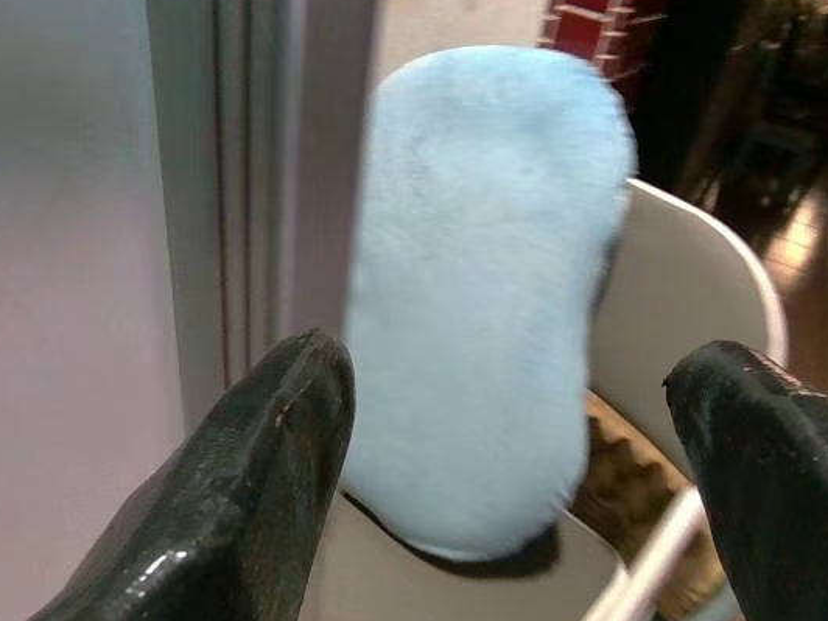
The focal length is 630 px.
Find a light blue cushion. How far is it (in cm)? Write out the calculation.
Position in the image: (484, 276)
Edge pixels: (452, 559), (513, 47)
Size in the image = √((513 − 452)² + (559 − 47)²) = 516 px
Actual size ≈ 41.3 cm
Distance = focal length × actual size ÷ size in the image = 630 × 41.3 ÷ 516 = 50.4 cm
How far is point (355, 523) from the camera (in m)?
0.583
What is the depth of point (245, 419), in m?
0.070
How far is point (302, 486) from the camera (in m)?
0.076
